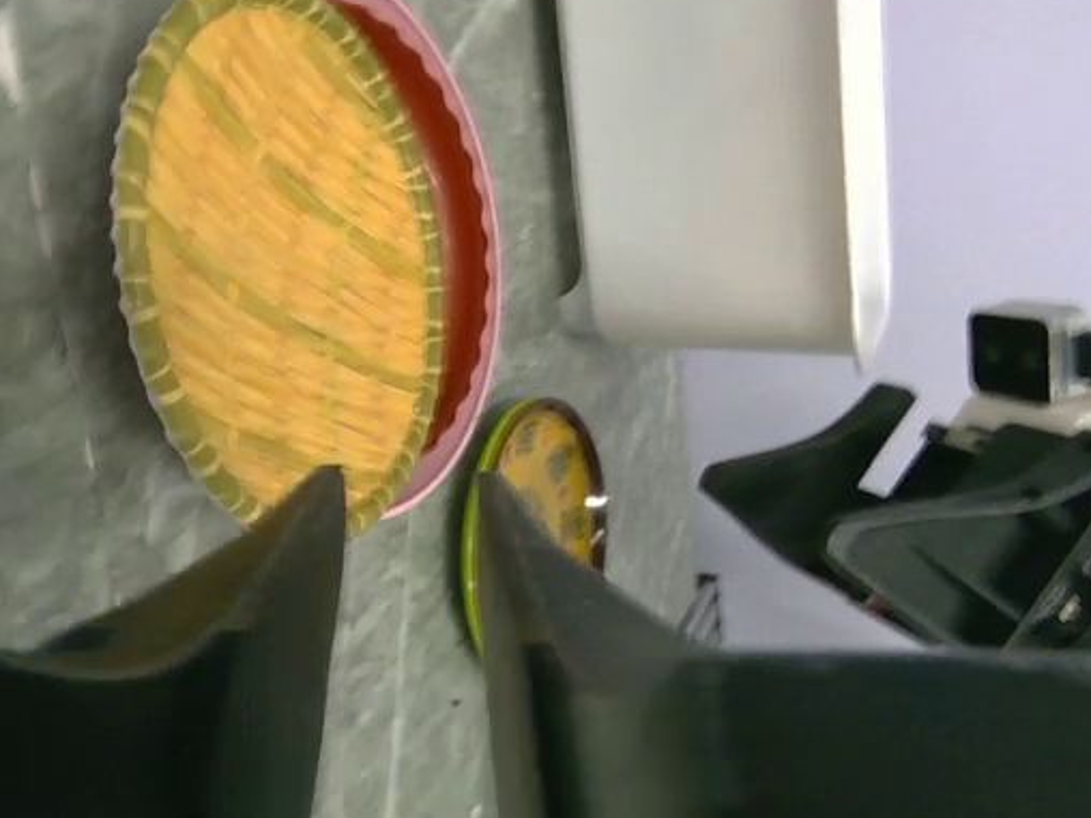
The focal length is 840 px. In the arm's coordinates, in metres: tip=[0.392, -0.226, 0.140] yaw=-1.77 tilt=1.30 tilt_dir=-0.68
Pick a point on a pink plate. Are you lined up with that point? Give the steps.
Pink plate: at (419, 71)
Spot straight below the gripper: (4, 488)
Offset right in the picture ≈ 0.140 m
Offset up in the picture ≈ 0.171 m
Picture right, in the arm's axes = (cos(yaw), sin(yaw)) = (cos(-1.77), sin(-1.77)) = (-0.198, -0.980)
Picture up, in the arm's axes = (-sin(yaw), cos(yaw)) = (0.980, -0.198)
Move = offset right × picture right + offset up × picture up = 0.140 × (-0.198, -0.980) + 0.171 × (0.980, -0.198) = (0.140, -0.171) m
Target = tip + move = (0.392, -0.226) + (0.140, -0.171) = (0.532, -0.397) m
Length of the move = √(0.140² + (-0.171)²) = 0.221 m
Lined up (within 0.02 m)? 0.221 ≥ 0.02, so no
